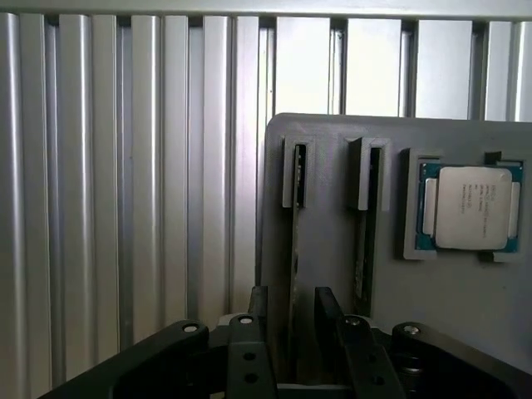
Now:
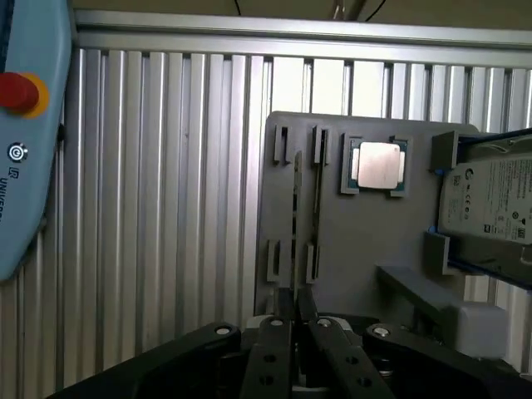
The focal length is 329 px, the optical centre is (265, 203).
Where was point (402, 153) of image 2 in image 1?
[516, 184]
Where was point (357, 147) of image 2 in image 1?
[434, 176]
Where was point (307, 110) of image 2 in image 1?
[336, 108]
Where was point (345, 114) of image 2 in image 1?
[404, 113]
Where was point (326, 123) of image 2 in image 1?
[374, 132]
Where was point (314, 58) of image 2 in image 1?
[349, 18]
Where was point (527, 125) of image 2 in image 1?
out of view
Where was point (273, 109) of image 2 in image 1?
[277, 107]
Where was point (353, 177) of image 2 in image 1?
[426, 230]
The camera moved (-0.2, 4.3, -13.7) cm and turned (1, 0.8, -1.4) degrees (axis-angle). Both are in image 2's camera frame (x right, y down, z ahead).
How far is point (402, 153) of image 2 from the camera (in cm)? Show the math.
Match in image 1: (516, 184)
Lens distortion: small
Corrected for the turn = (516, 184) rotated by (-1, -0.8, 1.4) degrees = (509, 196)
Disparity in x = 509 - 402 = 107 px
Pixels from centre = 509 - 265 = 244 px
Depth = (focal length · move right - pixels from centre · move ahead) / disparity = (329 · (-0.2) - 244 · (-13.7)) / 107 = (-65.8 - (-3342.8)) / 107 = 3277 / 107 = 30.6 cm
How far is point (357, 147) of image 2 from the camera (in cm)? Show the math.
Match in image 1: (434, 176)
Lens distortion: small
Corrected for the turn = (434, 176) rotated by (-1, -0.8, 1.4) degrees = (429, 186)
Disparity in x = 429 - 357 = 72 px
Pixels from centre = 429 - 265 = 164 px
Depth = (focal length · move right - pixels from centre · move ahead) / disparity = (329 · (-0.2) - 164 · (-13.7)) / 72 = (-65.8 - (-2246.8)) / 72 = 2181 / 72 = 30.3 cm
